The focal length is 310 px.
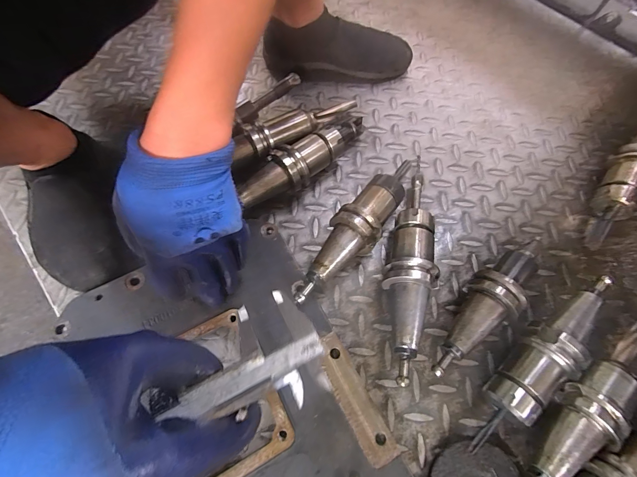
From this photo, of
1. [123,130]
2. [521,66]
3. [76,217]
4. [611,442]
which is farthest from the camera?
[521,66]

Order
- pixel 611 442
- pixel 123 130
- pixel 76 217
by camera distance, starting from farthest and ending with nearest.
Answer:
pixel 123 130, pixel 76 217, pixel 611 442

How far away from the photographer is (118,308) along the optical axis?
34.5cm

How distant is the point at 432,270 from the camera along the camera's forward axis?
1.110ft

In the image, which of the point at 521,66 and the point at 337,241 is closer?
the point at 337,241

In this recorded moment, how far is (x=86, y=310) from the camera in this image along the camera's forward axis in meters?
0.340

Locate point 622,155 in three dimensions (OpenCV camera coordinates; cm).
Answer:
(42.8, -11.6, 43.4)

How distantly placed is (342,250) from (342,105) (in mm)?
247

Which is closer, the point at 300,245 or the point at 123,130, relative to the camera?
the point at 300,245

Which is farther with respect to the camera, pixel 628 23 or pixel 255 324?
pixel 628 23

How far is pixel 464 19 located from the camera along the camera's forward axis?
2.002 feet

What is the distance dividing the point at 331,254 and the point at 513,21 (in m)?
0.636

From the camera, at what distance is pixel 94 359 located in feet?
0.492

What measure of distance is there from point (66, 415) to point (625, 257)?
1.945 ft

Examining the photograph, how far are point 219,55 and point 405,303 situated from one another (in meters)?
0.279

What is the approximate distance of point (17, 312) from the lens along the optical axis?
69.0cm

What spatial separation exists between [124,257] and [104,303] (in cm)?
5.6

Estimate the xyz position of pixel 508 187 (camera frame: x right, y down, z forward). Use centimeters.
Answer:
(27.6, -7.4, 44.7)

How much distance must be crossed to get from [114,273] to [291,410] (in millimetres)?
253

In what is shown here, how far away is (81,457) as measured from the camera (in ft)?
0.402

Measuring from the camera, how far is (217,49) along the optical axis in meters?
0.222

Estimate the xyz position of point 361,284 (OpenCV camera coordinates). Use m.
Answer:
(0.054, 0.058, 0.382)

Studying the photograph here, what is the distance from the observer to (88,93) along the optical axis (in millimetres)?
499
